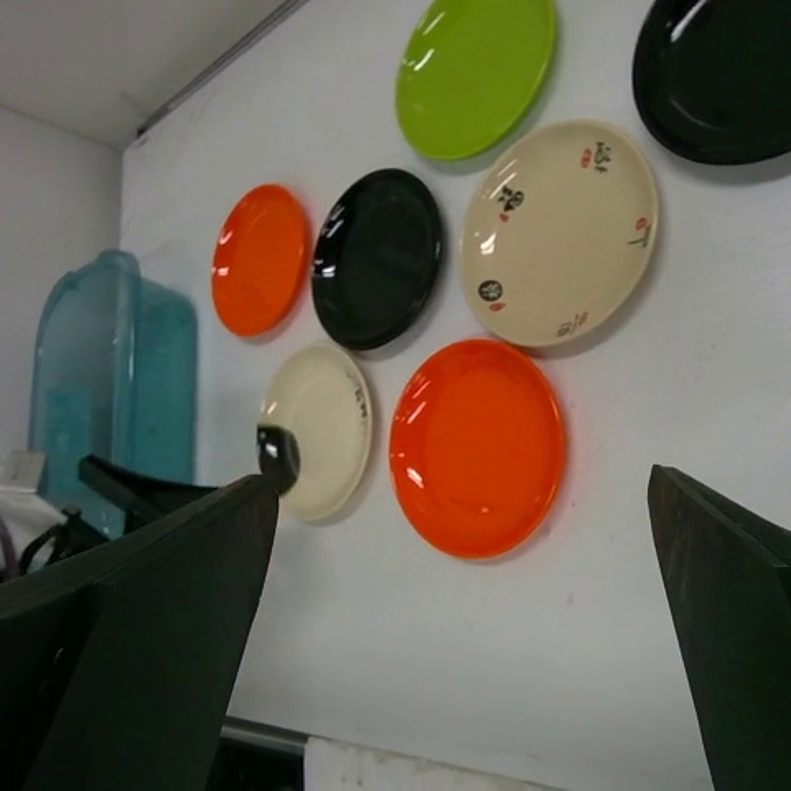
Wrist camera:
Question: For a person standing where the camera is and facing the same way, which hand, left or right, is farther from the black plate at column 742, row 81?
Answer: left

Question: Which side border of the image, right or left, has less space between it and the black plate at column 742, row 81?
Answer: right

Question: Because of the cream plate at column 559, row 229, which side of the frame is the safe lane, left or right?
Answer: left

Question: If you covered the half of the photo that does show the cream plate at column 559, row 229, which half would stay visible, left or right?
Answer: left

